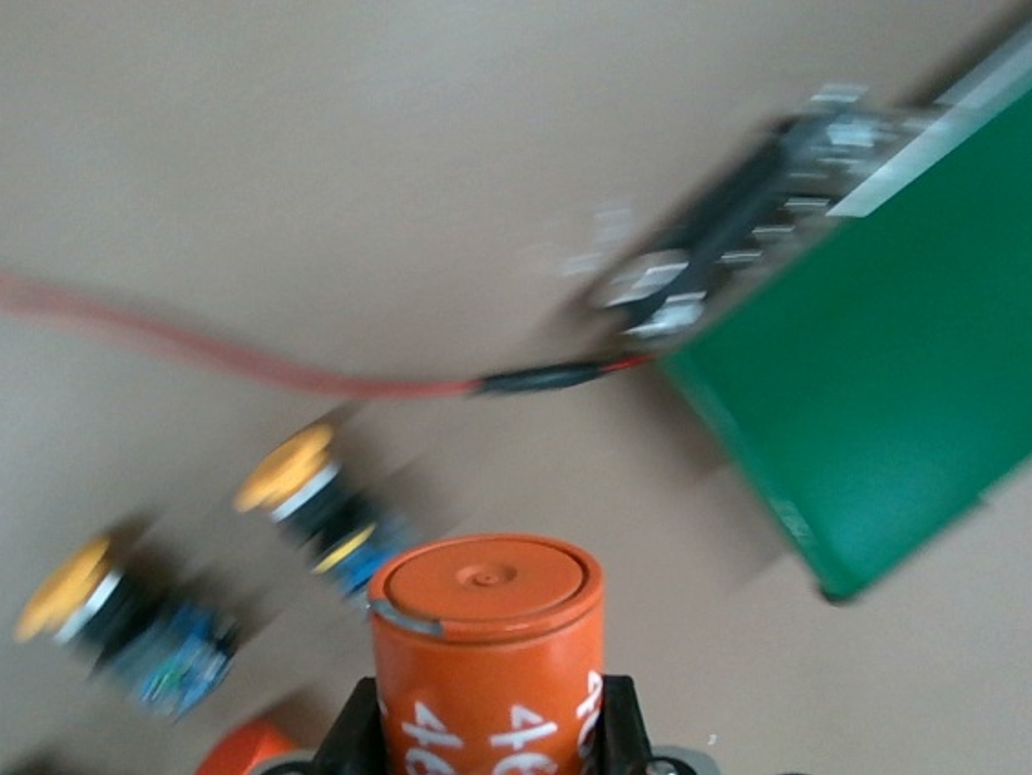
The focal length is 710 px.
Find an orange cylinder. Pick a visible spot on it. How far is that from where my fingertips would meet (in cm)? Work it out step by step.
Where the fingertips would meet: at (496, 714), depth ~ 16.4 cm
Orange cylinder: at (488, 622), depth ~ 11.9 cm
Ahead = object depth - fingertip depth = 11.9 - 16.4 = -4.5 cm
Right of the fingertips ~ 0.2 cm
Down from the fingertips ~ -3.3 cm
Straight-line distance = sqrt(ahead**2 + right**2 + down**2) = sqrt((-4.5)**2 + 0.2**2 + (-3.3)**2) = 5.6 cm
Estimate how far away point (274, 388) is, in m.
0.29
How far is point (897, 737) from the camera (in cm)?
46.3
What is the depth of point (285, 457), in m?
0.29
